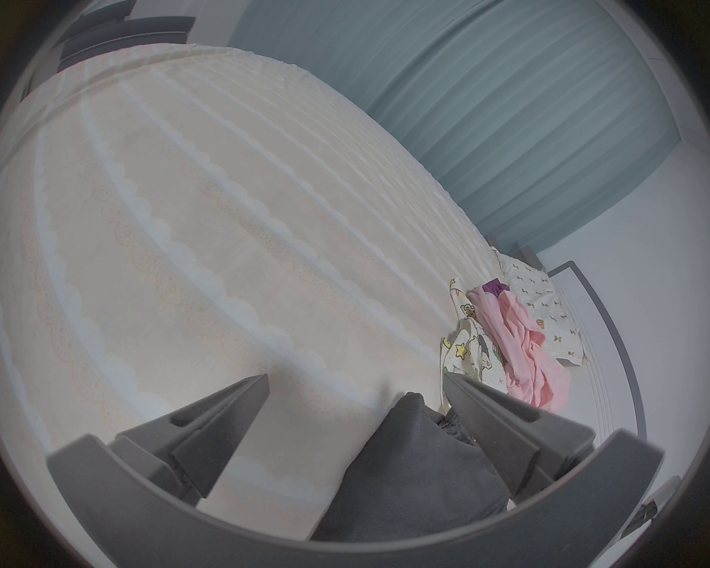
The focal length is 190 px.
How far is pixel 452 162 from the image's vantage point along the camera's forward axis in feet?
3.481

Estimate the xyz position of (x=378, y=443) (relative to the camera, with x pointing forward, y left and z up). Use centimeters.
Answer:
(11.3, -1.7, -11.5)

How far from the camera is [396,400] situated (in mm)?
151

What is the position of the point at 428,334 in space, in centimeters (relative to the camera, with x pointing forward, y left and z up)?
(22.0, -8.9, -6.1)

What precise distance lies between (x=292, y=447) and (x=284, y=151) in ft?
1.011

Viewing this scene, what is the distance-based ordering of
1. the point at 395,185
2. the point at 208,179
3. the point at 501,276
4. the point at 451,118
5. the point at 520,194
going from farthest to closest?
1. the point at 520,194
2. the point at 451,118
3. the point at 501,276
4. the point at 395,185
5. the point at 208,179

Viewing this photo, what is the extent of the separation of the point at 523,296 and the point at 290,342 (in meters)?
1.014

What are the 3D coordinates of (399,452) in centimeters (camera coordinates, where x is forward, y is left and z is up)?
(10.7, -3.2, -11.9)

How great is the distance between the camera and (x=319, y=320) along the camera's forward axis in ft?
0.471

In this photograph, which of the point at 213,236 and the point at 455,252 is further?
the point at 455,252

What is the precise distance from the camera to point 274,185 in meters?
0.178

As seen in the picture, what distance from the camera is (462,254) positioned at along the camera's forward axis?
0.485 meters

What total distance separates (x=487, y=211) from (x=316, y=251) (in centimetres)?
151.2

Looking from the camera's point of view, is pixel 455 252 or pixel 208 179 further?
pixel 455 252

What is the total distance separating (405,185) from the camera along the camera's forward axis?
462 mm

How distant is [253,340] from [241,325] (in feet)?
0.039

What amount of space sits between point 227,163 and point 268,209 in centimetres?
7.3

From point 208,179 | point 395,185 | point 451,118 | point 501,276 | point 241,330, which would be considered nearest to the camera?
point 241,330

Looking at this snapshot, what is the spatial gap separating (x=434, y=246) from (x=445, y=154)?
1.122 meters

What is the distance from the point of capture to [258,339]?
4.37 inches

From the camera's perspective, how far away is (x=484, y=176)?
1037mm

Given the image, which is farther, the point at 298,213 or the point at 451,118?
the point at 451,118

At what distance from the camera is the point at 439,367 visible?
0.207 metres
